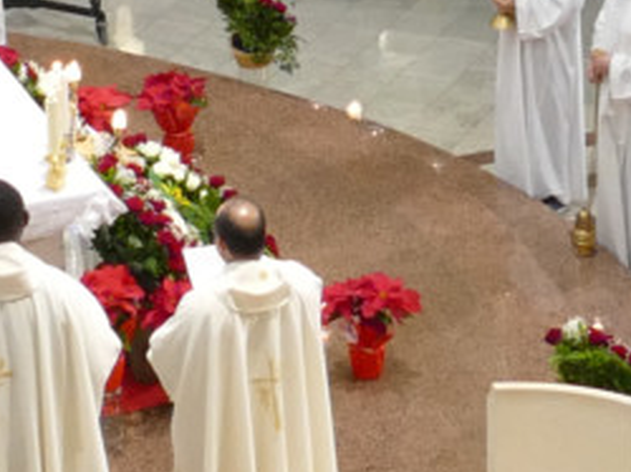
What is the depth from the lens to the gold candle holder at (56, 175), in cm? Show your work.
Edges: (57, 159), (55, 192)
Real size across the view ~ 11.5 cm
Size in the image = sqrt((57 - 55)**2 + (192 - 159)**2) = 33 px
Focal length ~ 2440 px
Distance from the camera = focal length * real size / size in the image = 2440 * 11.5 / 33 = 850.3 cm
